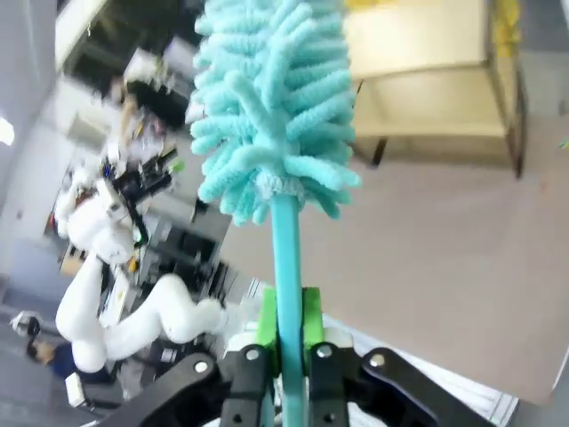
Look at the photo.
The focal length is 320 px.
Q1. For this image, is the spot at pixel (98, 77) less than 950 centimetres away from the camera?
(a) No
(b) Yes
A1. (b)

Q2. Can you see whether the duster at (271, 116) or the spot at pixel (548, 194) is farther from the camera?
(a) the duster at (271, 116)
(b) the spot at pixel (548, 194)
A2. (b)

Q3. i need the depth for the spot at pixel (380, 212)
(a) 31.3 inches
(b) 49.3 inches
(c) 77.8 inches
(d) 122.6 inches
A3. (a)

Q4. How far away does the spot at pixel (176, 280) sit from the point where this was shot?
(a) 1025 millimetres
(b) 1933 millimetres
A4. (a)

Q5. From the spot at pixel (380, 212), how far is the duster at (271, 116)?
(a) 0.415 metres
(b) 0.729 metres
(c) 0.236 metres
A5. (b)

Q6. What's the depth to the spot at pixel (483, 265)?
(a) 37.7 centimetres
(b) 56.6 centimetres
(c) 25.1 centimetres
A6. (b)

